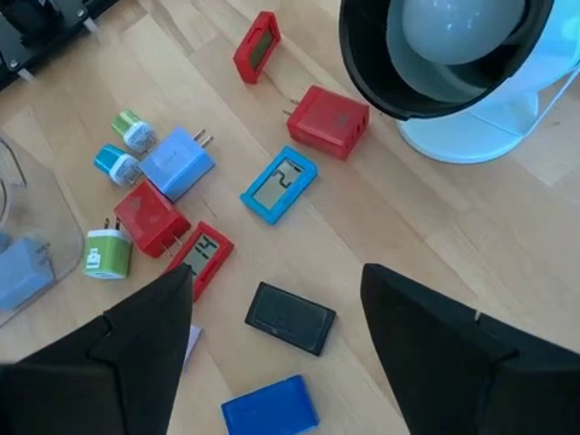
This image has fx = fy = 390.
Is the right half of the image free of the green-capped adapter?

yes

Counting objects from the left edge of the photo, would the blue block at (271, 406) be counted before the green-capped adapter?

no

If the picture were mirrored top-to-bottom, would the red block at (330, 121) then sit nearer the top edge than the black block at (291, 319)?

no

